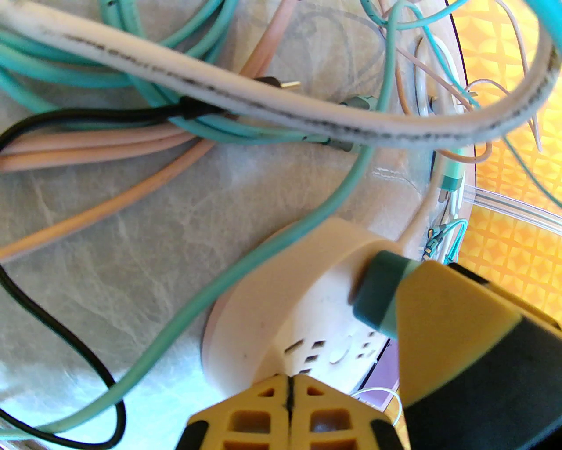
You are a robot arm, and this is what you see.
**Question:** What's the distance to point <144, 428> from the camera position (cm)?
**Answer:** Close to 8.8 cm.

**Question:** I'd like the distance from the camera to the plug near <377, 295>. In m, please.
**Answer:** 0.093 m, roughly.

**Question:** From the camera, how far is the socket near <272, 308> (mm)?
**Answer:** Maybe 86 mm.

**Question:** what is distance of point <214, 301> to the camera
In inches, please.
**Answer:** Approximately 3.8 in.

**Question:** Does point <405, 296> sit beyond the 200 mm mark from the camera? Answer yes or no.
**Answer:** no

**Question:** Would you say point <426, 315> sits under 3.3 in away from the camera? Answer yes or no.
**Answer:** yes

